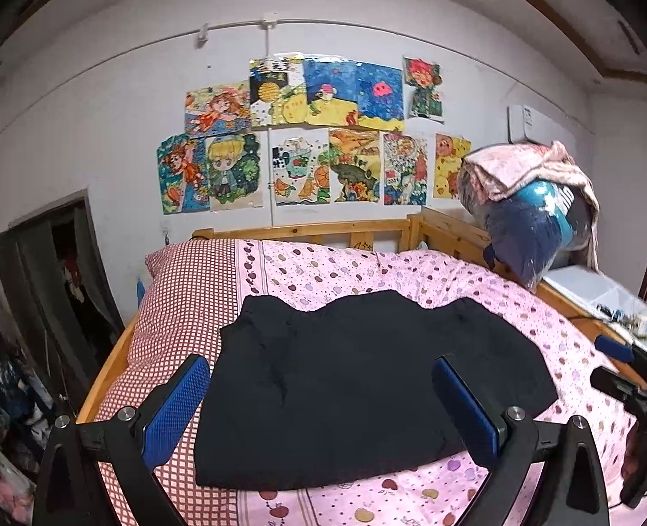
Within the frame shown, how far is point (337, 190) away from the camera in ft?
4.129

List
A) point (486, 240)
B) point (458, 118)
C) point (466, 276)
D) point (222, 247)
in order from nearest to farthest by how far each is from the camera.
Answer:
point (222, 247) < point (466, 276) < point (486, 240) < point (458, 118)

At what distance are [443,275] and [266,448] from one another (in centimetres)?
66.9

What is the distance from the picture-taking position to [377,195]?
4.280ft

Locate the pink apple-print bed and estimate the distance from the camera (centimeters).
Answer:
(369, 272), 72.0 centimeters

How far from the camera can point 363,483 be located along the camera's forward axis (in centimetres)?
20.8

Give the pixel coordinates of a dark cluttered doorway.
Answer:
(51, 272)

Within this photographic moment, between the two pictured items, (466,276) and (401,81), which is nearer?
(466,276)

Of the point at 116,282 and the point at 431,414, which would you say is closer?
the point at 431,414

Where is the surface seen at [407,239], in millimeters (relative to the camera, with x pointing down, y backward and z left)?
(-123, -1339, -432)

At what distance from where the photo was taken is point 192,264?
21.87 inches

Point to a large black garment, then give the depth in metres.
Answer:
(360,386), 0.263 metres

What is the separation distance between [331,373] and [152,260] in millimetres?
573

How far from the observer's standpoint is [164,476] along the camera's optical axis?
0.595 ft

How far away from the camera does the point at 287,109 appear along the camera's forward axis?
106.7 cm

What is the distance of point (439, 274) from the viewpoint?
28.55 inches

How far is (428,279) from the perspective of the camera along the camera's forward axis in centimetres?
70.9

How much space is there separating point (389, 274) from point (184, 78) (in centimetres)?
123.2

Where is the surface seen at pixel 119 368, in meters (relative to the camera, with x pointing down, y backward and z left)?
(0.187, -0.358, 0.376)

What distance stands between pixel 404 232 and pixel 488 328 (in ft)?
3.197
